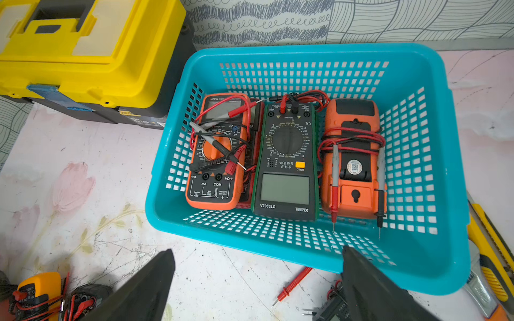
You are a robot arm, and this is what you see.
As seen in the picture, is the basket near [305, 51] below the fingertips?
No.
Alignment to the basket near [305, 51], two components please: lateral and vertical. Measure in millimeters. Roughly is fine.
Move the gripper 70 millimeters to the right and 99 millimeters up.
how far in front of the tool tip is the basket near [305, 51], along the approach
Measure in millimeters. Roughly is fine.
Around 230 millimeters forward.
